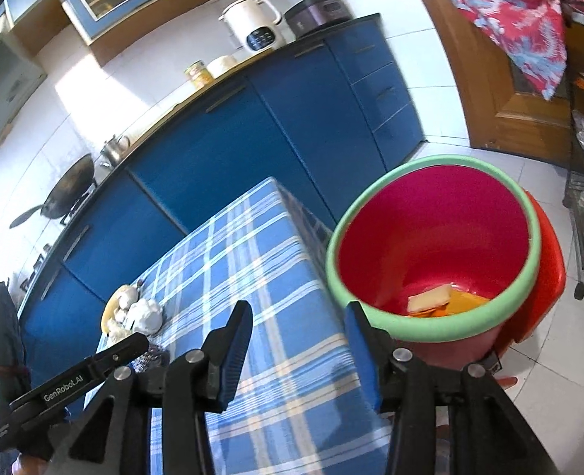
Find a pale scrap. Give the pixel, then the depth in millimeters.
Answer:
(428, 299), 384 millimeters

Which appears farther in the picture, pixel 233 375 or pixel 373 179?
pixel 373 179

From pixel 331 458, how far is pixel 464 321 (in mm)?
135

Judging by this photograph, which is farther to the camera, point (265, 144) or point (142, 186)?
point (265, 144)

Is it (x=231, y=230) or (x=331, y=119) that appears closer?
(x=231, y=230)

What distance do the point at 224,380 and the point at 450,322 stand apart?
6.34 inches

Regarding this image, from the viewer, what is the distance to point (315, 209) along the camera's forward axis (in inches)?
39.56

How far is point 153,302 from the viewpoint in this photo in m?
0.330

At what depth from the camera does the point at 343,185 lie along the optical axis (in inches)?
41.04

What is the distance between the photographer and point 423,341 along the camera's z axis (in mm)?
164

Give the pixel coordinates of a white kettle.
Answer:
[252, 22]

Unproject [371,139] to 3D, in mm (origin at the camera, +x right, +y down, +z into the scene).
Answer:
(354, -442, 1046)

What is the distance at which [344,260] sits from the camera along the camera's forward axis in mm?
303

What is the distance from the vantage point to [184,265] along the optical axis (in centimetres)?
43.4

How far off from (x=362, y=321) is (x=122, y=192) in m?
0.769

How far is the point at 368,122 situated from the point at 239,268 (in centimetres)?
96.2

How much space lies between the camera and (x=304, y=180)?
0.939 meters

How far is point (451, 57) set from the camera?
727 mm

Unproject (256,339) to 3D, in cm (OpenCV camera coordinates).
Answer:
(-3.5, 9.9, 23.4)
